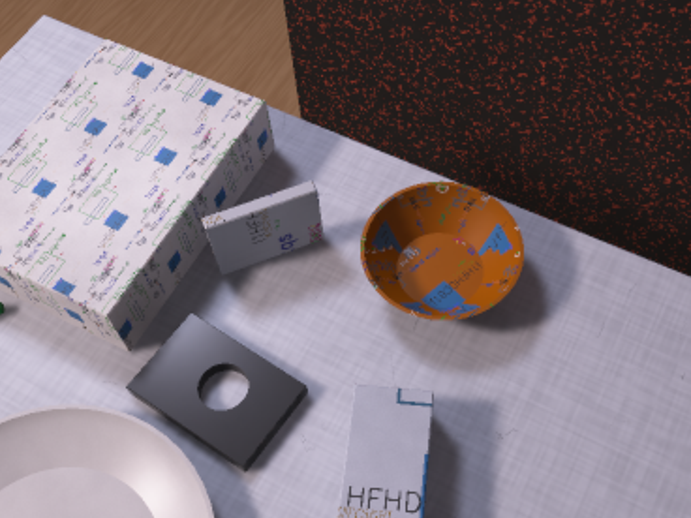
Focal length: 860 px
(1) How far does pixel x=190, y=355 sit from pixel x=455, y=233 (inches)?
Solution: 7.0 in
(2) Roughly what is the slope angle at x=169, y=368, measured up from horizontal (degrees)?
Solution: 0°
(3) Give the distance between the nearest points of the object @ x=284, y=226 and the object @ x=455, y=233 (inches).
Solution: 1.1 in
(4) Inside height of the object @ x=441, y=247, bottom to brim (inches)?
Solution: 1.0 in
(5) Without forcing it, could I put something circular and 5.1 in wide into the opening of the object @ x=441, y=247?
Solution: no
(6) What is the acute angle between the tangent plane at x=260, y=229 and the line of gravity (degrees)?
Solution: 0°
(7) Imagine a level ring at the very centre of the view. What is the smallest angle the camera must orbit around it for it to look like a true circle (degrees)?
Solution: 32°
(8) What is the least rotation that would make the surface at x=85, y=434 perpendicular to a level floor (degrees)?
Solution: 64°
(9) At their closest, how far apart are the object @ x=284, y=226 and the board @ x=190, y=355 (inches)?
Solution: 1.3 in
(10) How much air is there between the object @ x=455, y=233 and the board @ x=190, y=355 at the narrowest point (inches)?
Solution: 2.6 in
